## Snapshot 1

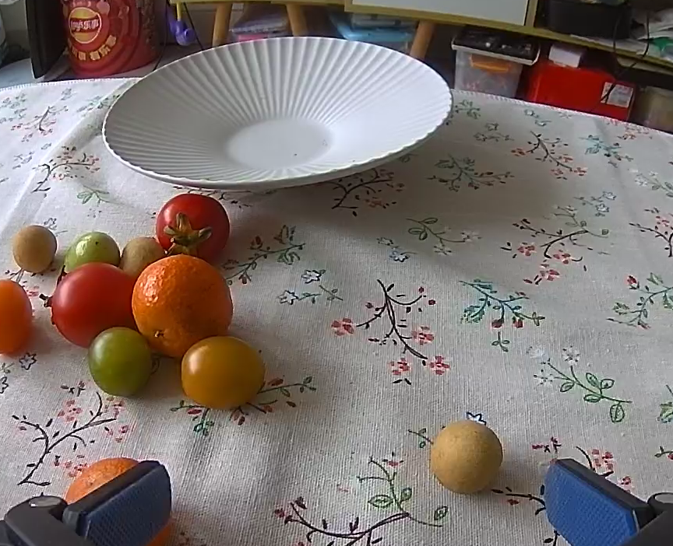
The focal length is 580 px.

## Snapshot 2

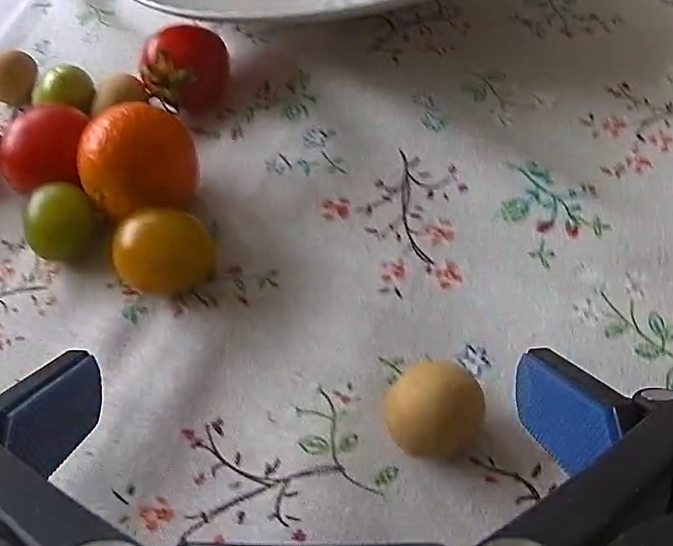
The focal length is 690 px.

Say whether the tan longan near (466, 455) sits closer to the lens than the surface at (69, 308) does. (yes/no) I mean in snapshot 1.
yes
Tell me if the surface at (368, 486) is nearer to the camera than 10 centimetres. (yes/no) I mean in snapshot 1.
no
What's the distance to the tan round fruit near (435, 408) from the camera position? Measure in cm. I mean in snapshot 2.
It's 17.1 centimetres away.
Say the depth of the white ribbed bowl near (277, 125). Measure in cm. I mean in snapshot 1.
The white ribbed bowl near (277, 125) sits about 38.0 centimetres away.
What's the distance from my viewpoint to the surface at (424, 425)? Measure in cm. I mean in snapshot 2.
Roughly 17.1 centimetres.
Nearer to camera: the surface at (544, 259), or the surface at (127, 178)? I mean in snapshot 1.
The surface at (544, 259) is closer to the camera.
